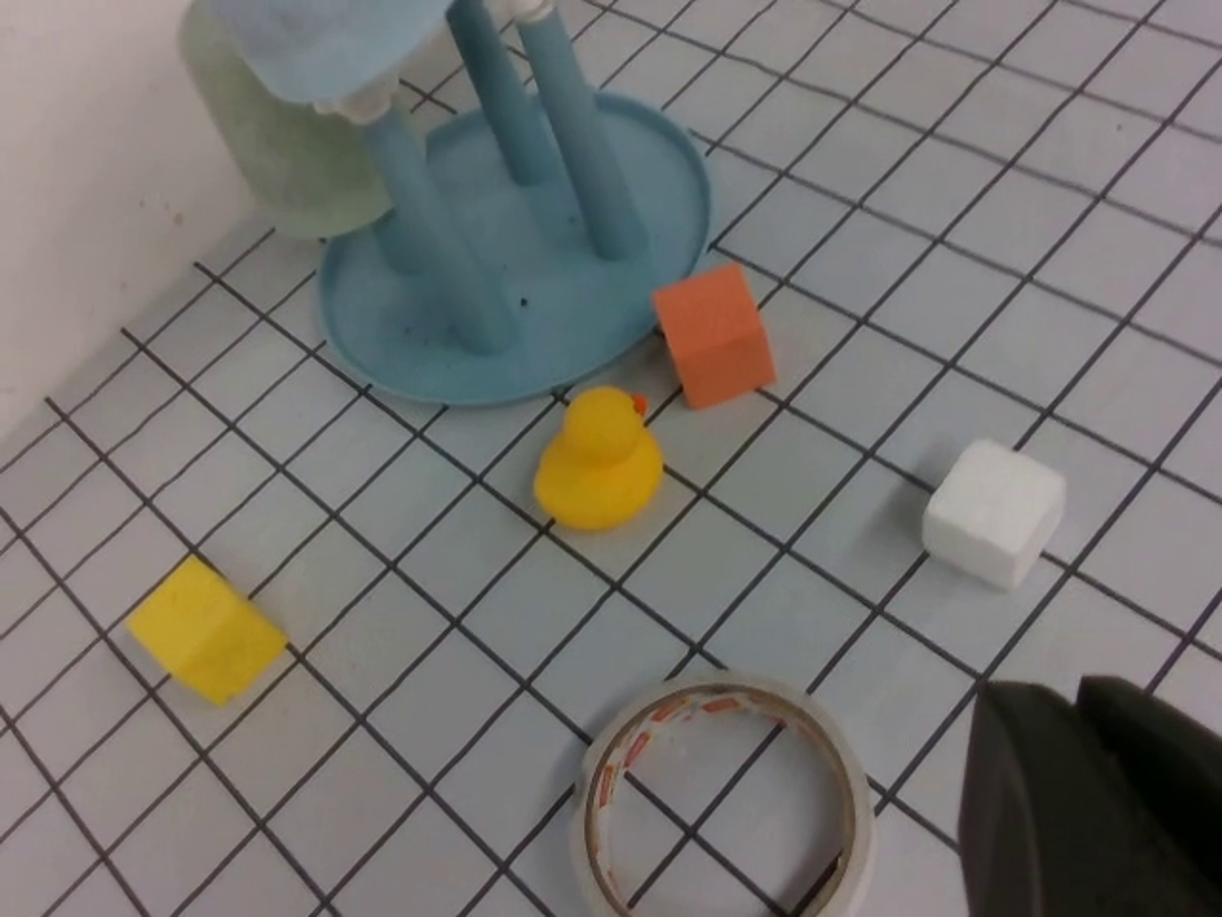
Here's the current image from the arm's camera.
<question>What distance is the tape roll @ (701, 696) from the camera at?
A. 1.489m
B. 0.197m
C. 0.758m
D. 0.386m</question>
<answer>D</answer>
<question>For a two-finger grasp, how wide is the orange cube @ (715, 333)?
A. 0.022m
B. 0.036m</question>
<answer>B</answer>
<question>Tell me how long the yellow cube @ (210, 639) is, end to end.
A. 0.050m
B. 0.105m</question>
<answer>A</answer>
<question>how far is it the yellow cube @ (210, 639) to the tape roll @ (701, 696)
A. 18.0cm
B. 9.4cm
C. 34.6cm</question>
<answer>A</answer>
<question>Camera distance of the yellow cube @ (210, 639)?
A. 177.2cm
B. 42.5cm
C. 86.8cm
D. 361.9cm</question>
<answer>B</answer>
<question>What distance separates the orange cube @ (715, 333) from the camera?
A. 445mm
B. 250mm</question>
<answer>A</answer>
